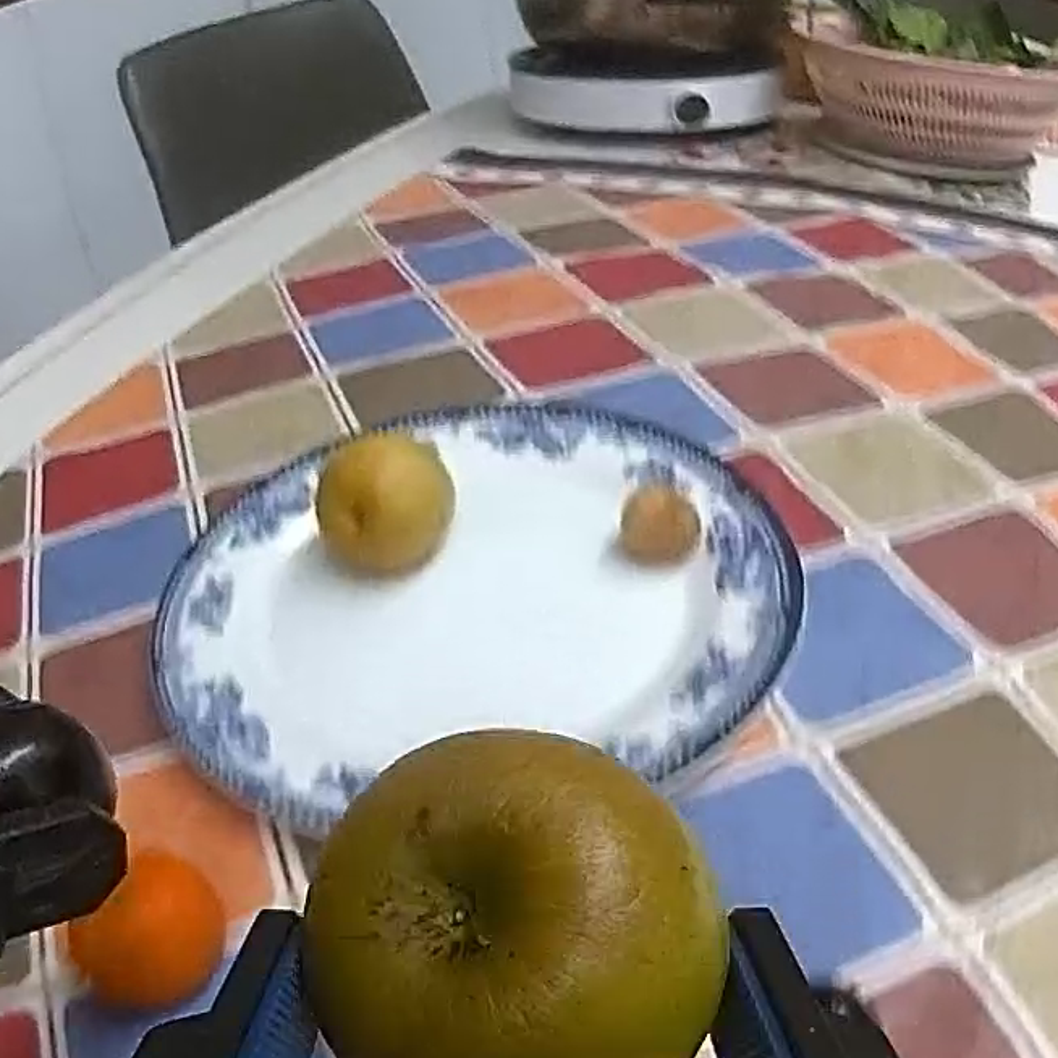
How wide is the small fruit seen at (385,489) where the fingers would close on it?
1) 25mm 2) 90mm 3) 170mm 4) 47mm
4
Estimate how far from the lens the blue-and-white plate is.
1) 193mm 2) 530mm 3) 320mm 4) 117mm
3
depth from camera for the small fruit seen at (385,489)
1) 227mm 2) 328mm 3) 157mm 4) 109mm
2
